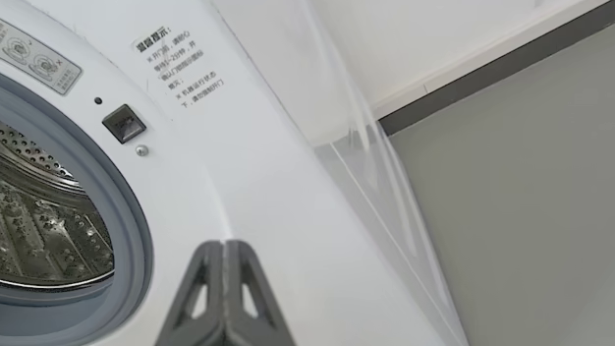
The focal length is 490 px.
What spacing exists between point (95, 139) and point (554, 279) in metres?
0.557

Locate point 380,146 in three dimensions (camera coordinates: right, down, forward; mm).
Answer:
(102, -36, 732)

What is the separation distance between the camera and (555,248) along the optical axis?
2.147ft

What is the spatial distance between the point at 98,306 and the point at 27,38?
282 mm

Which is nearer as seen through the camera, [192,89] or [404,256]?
[192,89]

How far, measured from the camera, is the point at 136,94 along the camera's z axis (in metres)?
0.301

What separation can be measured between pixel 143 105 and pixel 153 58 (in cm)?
4.6

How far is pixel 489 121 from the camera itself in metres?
0.900

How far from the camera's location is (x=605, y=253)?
617mm

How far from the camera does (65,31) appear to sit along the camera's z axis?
0.274 m

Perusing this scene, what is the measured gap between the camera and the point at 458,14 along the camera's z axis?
89.4 cm

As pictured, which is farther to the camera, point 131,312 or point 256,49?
point 131,312

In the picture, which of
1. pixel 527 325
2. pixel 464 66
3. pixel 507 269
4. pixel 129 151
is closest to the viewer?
pixel 129 151

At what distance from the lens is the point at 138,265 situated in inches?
15.30

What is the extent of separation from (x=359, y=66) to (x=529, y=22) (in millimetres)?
281

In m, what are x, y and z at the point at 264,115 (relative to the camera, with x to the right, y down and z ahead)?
(-0.027, -0.035, 0.298)

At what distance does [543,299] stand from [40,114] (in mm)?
583

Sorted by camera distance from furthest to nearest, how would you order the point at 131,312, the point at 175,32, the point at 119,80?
the point at 131,312, the point at 119,80, the point at 175,32

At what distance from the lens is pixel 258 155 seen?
1.026ft

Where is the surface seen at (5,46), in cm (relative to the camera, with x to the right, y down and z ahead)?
(-18.6, -8.0, 27.8)

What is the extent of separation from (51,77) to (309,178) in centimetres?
18.1

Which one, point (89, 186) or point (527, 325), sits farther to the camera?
point (527, 325)

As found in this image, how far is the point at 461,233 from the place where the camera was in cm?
74.9
